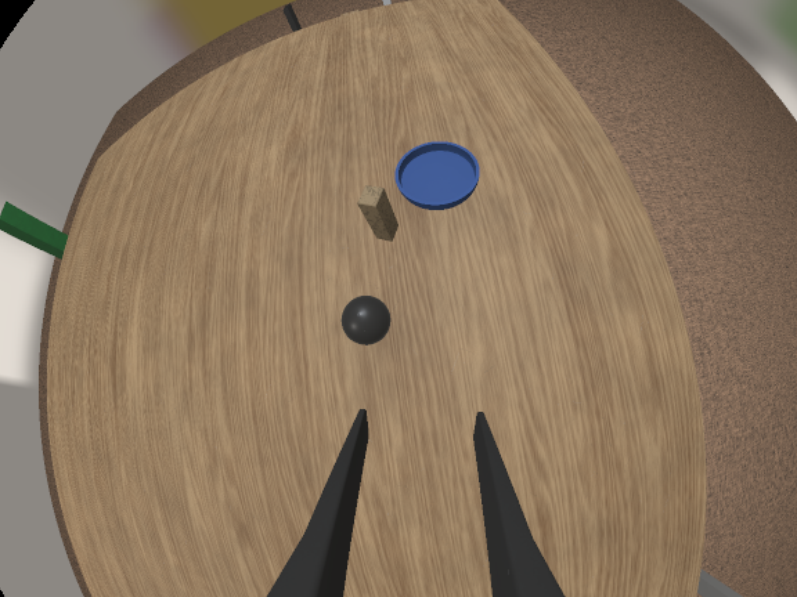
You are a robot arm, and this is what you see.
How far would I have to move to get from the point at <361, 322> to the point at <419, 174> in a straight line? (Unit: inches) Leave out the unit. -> 6.6
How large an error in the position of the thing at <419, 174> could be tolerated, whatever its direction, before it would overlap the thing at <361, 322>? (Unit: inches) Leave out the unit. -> 3.9
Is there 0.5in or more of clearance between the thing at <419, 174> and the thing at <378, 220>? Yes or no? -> yes
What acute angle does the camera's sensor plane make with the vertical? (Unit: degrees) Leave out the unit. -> 70
